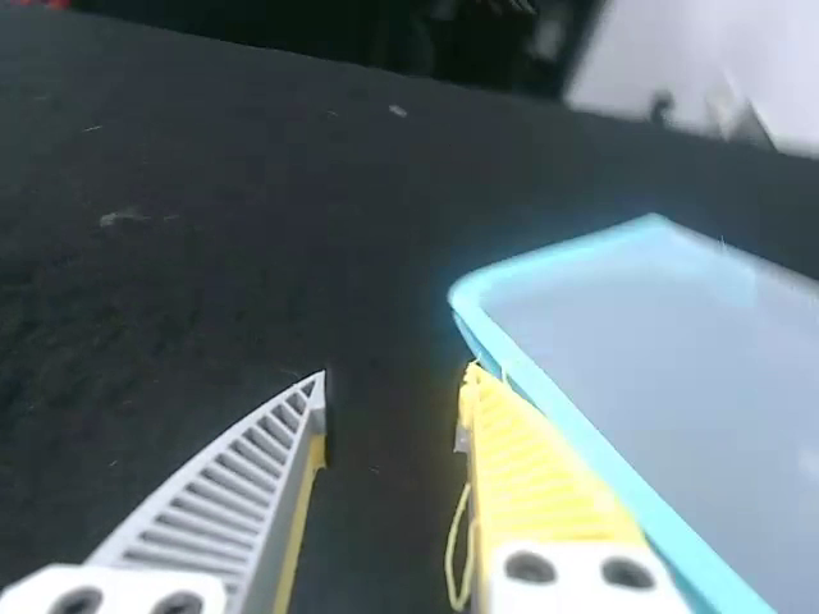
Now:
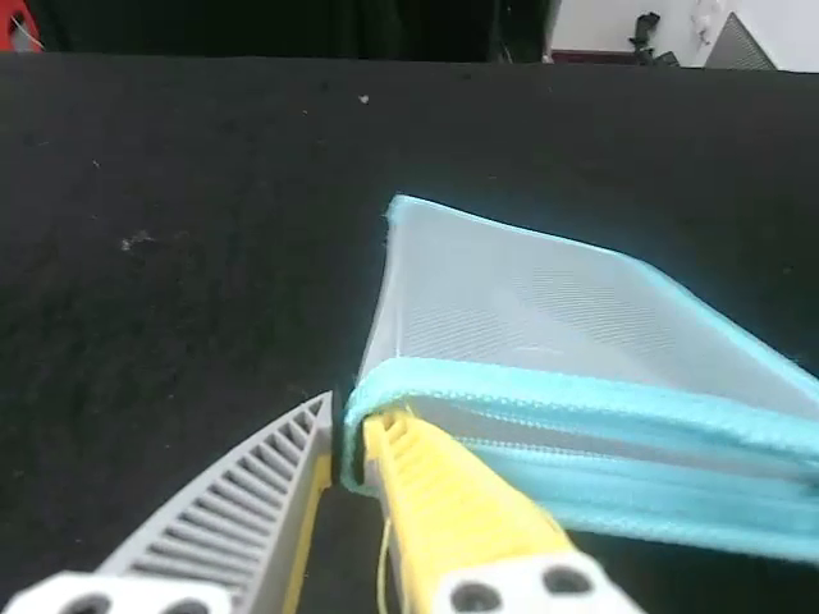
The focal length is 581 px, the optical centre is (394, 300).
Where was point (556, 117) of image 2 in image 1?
[597, 155]
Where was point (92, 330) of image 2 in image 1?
[49, 308]
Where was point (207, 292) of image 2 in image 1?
[193, 283]
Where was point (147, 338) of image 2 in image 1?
[113, 325]
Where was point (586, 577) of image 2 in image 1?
on the gripper
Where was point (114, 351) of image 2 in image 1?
[70, 335]
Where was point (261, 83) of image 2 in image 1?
[285, 77]
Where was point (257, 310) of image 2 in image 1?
[249, 311]
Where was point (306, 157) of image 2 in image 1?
[325, 157]
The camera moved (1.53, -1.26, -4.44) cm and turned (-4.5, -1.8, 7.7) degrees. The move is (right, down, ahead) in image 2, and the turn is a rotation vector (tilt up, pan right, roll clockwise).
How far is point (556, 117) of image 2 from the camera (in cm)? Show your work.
Same point in image 1: (597, 155)
Lens distortion: small
Without the rotation = (597, 155) rotated by (4.5, 1.8, -7.7) degrees = (598, 75)
Shift in x = 598 - 556 = 42 px
Pixels from centre = 598 - 394 = 204 px
Depth = (focal length * move right - pixels from centre * move ahead) / shift = (581 * 1.53 - 204 * (-4.44)) / 42 = (888.93 - (-905.76)) / 42 = 1794.69 / 42 = 42.7 cm
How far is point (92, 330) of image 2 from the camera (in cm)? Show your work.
Same point in image 1: (49, 308)
Lens distortion: small
Without the rotation = (49, 308) rotated by (4.5, 1.8, -7.7) degrees = (75, 307)
Shift in y = 307 - 330 = -23 px
Pixels from centre = 307 - 300 = 7 px
Depth = (focal length * move down - pixels from centre * move ahead) / shift = (581 * (-1.26) - 7 * (-4.44)) / (-23) = (-732.06 - (-31.08)) / (-23) = -700.98 / (-23) = 30.5 cm
